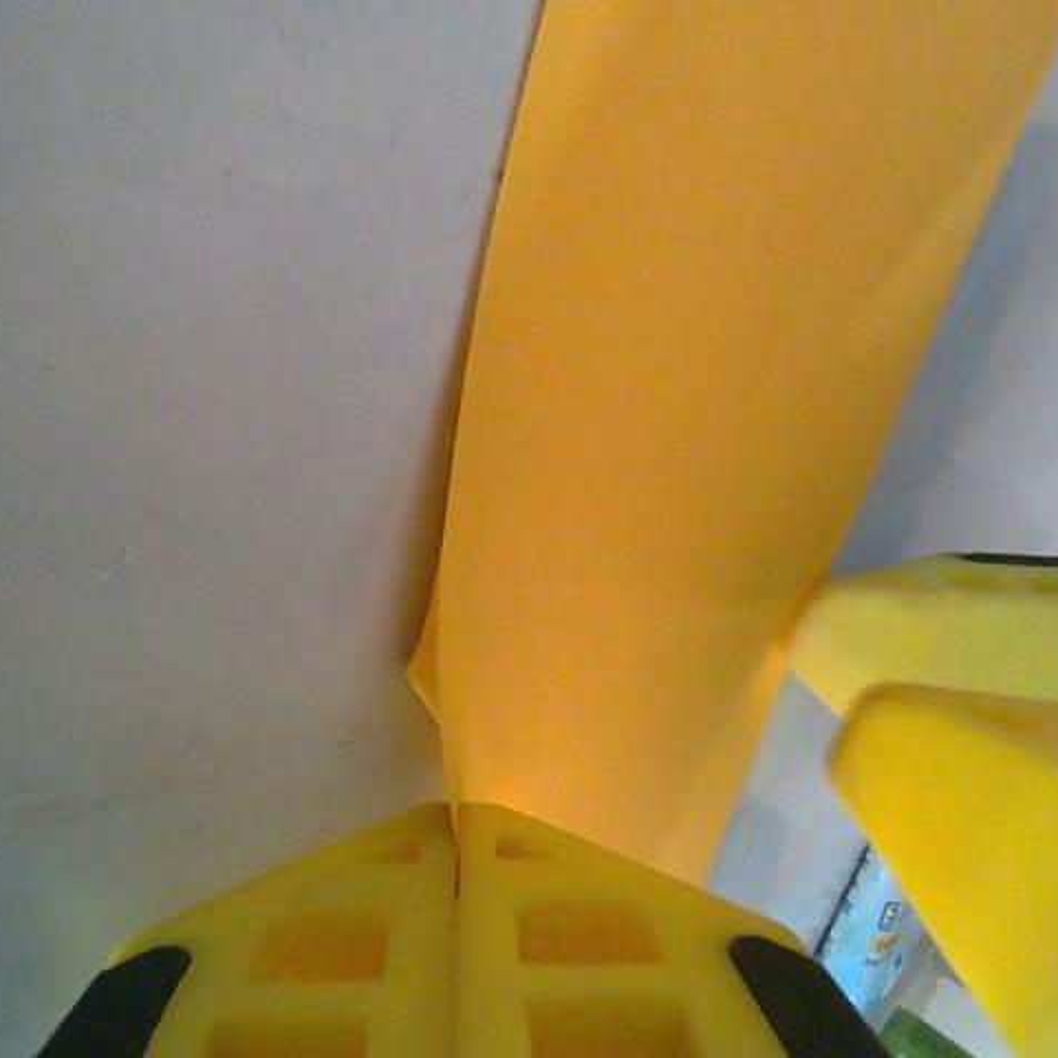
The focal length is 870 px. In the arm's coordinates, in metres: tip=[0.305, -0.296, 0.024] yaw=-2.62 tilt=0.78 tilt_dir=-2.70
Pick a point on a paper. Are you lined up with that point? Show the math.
Paper: at (708, 397)
Going straight down, the gripper lands at: (426, 825)
Offset right in the picture ~ 0.045 m
Offset up in the picture ~ 0.039 m
Picture right, in the arm's axes = (cos(yaw), sin(yaw)) = (cos(-2.62), sin(-2.62)) = (-0.867, -0.498)
Picture up, in the arm's axes = (-sin(yaw), cos(yaw)) = (0.498, -0.867)
Move = offset right * picture right + offset up * picture up = 0.045 * (-0.867, -0.498) + 0.039 * (0.498, -0.867) = (-0.020, -0.056) m
Target = tip + move = (0.305, -0.296) + (-0.020, -0.056) = (0.285, -0.352) m
Length of the move = sqrt((-0.020)**2 + (-0.056)**2) = 0.059 m
Lined up (within 0.02 m)? 0.059 >= 0.02, so no
